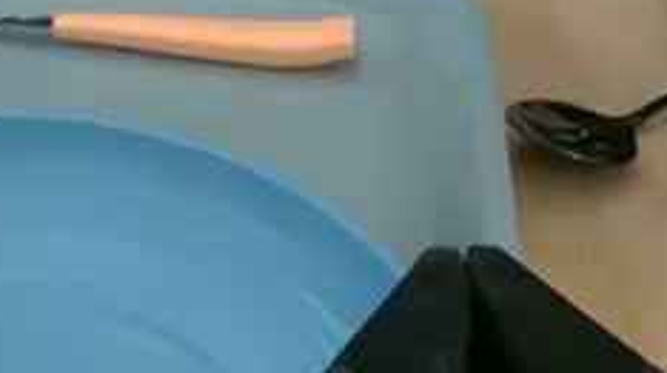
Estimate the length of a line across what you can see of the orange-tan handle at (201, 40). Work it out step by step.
True span ≈ 11.0 cm
Opposite edges: (58, 38), (354, 43)
Span in the image = sqrt((354 - 58)^2 + (43 - 38)^2) = 296 px
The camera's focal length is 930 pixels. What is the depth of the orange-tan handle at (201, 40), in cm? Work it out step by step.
Distance = focal length * true span / span in the image = 930 * 11.0 / 296 = 34.6 cm
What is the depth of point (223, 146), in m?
0.304
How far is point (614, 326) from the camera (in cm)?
25.8
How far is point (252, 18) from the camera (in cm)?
36.9
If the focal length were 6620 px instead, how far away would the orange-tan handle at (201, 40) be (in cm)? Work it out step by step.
Distance = focal length * true span / span in the image = 6620 * 11.0 / 296 = 246.0 cm
